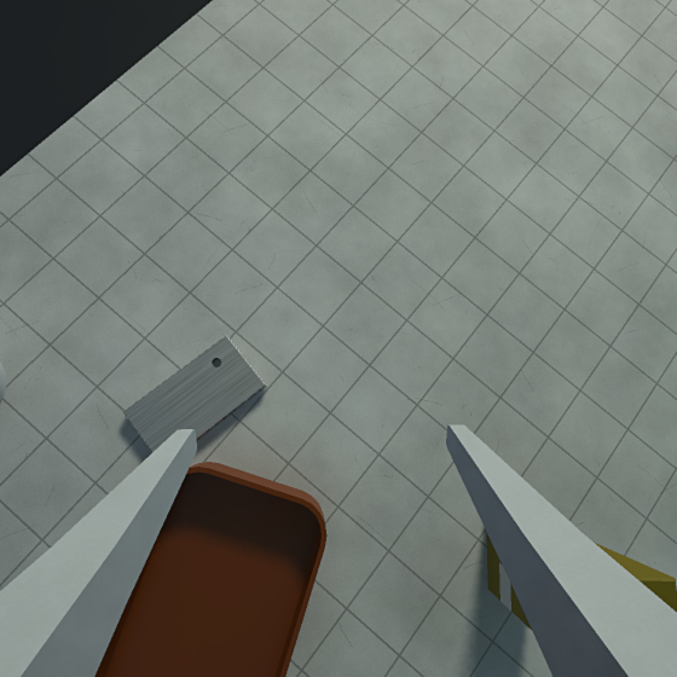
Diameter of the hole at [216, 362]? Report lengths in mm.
about 6mm
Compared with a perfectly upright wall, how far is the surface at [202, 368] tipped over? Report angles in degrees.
about 90 deg
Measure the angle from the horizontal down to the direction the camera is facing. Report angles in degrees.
about 78 deg
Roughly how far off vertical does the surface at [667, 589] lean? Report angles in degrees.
about 90 deg
